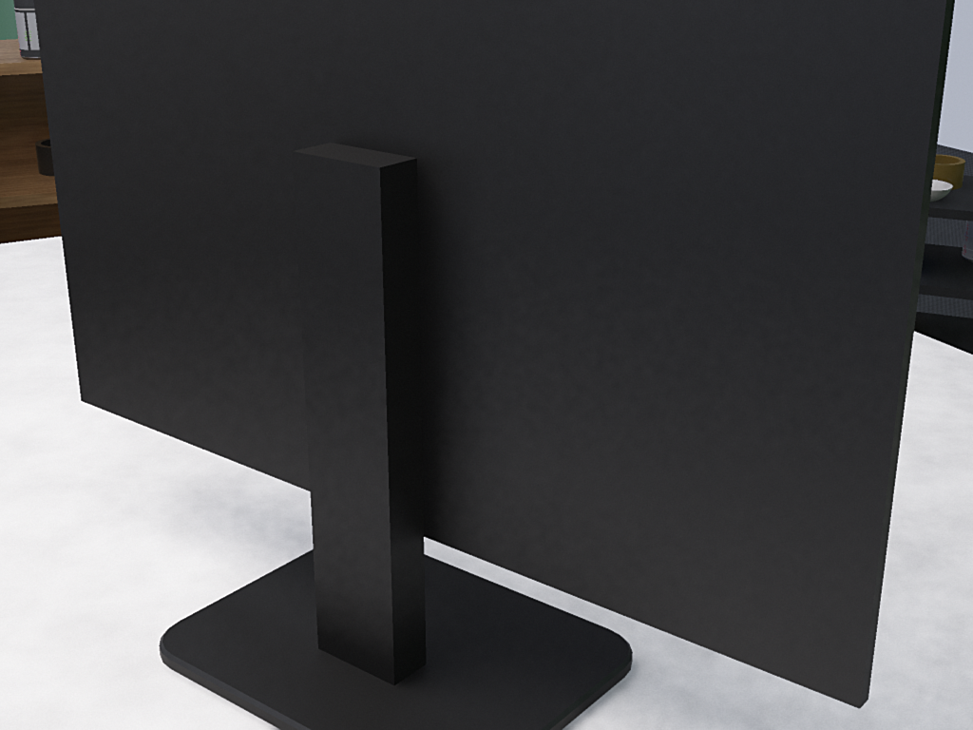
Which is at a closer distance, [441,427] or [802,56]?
[802,56]

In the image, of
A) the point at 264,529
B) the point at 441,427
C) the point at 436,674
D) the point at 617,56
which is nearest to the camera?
the point at 617,56

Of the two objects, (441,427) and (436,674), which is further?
(436,674)

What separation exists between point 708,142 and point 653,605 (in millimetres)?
211

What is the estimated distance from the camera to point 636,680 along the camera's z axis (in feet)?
2.318

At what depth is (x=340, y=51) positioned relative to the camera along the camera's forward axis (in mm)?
618

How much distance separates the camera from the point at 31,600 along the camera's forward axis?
78.1cm

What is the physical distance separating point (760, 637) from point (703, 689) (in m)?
0.146

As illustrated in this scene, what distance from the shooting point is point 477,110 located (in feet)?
1.895

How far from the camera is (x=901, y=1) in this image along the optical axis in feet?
1.478

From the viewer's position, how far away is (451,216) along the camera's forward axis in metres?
0.604

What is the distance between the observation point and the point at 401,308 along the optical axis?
621mm

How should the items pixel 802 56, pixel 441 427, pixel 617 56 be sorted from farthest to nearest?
pixel 441 427, pixel 617 56, pixel 802 56

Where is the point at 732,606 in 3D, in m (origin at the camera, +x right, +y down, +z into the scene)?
(0.105, 0.103, 0.568)

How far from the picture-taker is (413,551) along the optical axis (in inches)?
26.44

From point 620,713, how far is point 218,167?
0.350 m

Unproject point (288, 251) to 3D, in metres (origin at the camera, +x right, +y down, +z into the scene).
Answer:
(-0.101, -0.058, 0.680)

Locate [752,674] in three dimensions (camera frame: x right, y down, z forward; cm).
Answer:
(14.2, 16.5, 71.2)

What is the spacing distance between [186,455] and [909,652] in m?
0.517

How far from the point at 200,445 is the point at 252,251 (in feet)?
0.458

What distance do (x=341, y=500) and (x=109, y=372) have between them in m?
0.223

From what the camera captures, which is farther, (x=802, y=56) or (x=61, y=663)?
(x=61, y=663)

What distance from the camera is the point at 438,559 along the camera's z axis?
827mm
